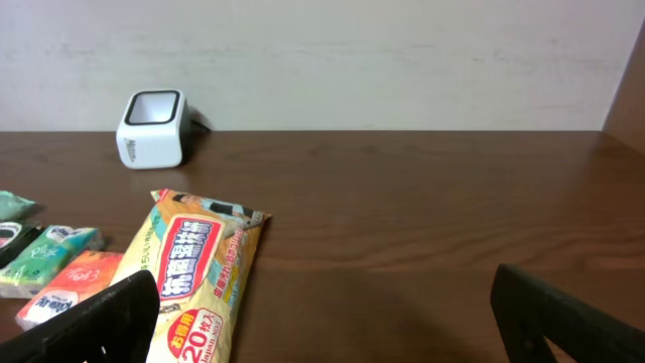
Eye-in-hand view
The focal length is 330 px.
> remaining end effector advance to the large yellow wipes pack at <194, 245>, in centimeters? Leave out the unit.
15.4
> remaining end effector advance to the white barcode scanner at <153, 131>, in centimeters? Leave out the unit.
37.6
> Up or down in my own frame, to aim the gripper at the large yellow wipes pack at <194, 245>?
down
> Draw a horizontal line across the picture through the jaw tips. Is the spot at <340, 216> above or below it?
above
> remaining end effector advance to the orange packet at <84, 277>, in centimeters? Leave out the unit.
14.2
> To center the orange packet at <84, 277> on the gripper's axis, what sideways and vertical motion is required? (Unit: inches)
left by 7.9; down by 4.6
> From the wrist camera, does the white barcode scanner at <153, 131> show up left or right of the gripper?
left
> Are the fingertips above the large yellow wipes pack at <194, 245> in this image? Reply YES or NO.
NO
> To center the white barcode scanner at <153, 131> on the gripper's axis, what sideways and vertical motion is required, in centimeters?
left by 23.9; down by 5.8
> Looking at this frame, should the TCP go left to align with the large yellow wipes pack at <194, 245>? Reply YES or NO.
YES
